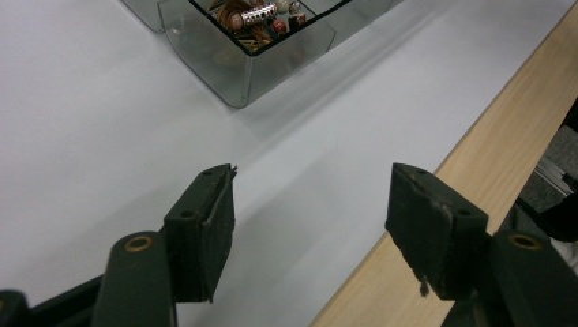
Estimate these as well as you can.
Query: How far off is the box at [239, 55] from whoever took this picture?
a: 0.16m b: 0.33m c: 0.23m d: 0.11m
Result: d: 0.11m
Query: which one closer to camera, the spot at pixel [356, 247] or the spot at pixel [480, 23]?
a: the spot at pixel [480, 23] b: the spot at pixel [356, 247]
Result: b: the spot at pixel [356, 247]
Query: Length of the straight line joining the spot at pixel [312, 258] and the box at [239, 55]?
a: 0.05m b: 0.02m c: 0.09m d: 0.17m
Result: c: 0.09m
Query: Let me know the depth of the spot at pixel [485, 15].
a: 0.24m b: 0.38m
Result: a: 0.24m
